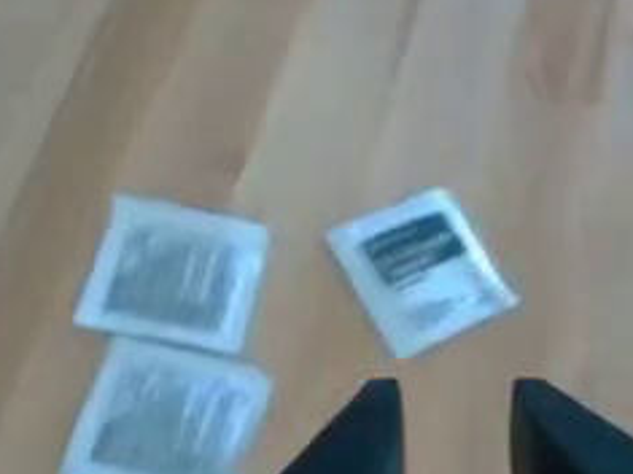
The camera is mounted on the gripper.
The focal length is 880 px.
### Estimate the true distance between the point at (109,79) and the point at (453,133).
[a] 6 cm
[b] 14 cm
b

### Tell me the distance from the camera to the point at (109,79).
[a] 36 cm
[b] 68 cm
a

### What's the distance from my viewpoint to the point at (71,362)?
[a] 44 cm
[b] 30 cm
b

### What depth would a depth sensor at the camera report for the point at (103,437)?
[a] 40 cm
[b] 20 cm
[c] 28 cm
c

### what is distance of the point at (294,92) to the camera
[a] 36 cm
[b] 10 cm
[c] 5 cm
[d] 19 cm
a

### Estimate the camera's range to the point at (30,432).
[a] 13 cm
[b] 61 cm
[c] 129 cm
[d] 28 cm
d

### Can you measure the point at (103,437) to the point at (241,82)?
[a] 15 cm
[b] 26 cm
a

